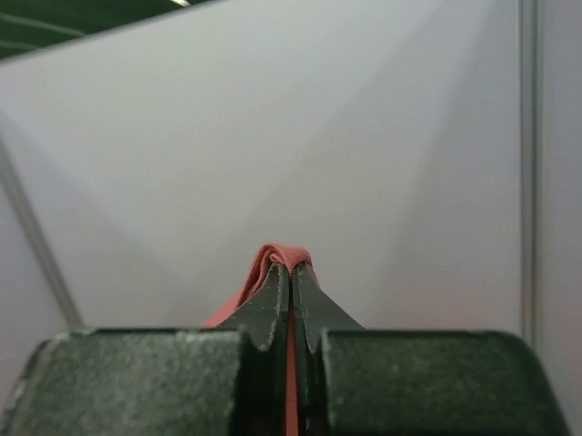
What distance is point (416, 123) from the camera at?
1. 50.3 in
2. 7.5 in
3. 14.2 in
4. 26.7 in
4
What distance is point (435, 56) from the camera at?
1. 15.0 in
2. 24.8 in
2
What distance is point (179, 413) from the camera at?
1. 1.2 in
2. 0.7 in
1
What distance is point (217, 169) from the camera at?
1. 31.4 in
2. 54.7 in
1
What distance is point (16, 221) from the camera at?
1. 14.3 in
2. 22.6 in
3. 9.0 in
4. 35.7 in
4
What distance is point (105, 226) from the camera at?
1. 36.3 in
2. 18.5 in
1
